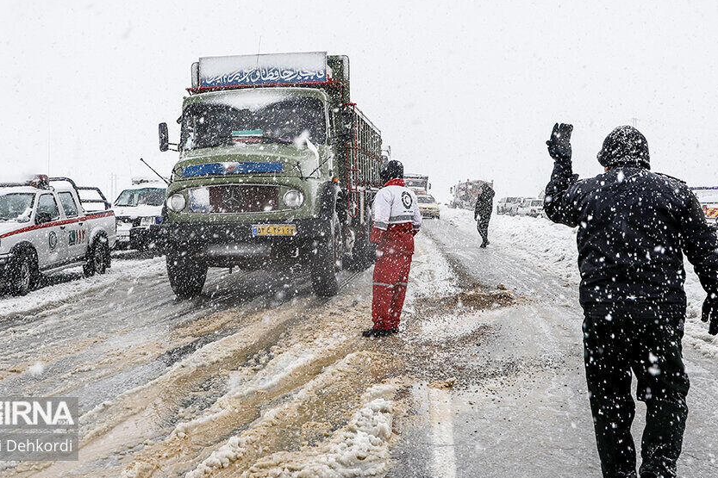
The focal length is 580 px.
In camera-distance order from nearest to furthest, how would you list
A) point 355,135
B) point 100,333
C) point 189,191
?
point 100,333
point 189,191
point 355,135

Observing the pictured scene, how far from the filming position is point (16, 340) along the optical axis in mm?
6593

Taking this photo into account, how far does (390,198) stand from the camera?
6.72m

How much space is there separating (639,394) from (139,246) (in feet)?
49.1

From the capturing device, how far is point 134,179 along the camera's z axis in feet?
65.3

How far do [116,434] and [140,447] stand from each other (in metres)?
0.32

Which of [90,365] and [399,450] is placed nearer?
[399,450]

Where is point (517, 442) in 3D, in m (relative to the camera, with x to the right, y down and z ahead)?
(1.02, 1.30, 3.63)

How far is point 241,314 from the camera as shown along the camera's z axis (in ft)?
25.3

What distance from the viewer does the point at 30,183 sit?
35.9ft

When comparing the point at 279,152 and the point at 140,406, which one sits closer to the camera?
the point at 140,406

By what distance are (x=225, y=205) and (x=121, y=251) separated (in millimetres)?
9044

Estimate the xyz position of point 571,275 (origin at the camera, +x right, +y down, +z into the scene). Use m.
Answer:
(4.33, 0.73, 11.47)

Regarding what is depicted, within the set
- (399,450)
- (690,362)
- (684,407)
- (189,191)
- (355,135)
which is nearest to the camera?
(684,407)

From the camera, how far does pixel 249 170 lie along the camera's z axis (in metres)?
8.35

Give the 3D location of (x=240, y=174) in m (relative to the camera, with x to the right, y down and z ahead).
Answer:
(-1.64, -0.92, 8.37)

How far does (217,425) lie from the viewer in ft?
13.0

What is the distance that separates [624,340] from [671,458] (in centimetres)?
60

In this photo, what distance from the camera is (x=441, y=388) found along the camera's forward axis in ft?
15.3

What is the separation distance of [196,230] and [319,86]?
333 centimetres

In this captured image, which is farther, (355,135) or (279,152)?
(355,135)

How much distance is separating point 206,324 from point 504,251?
11756 mm

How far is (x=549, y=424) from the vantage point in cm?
391
